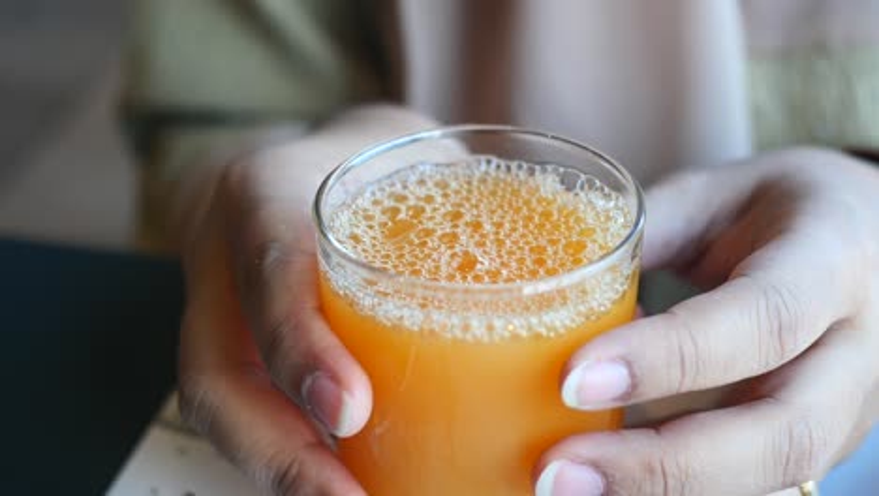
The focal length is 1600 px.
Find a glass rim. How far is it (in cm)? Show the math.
Location: (481, 286)
Edge pixels: (312, 203), (643, 226)
Apparent span = √((643 − 312)² + (226 − 203)²) = 332 px
Actual span ≈ 7.2 cm
Depth = focal length × actual span ÷ apparent span = 1600 × 7.2 ÷ 332 = 34.7 cm
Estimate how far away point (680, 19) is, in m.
0.48
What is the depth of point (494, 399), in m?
0.34
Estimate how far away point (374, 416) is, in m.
0.35
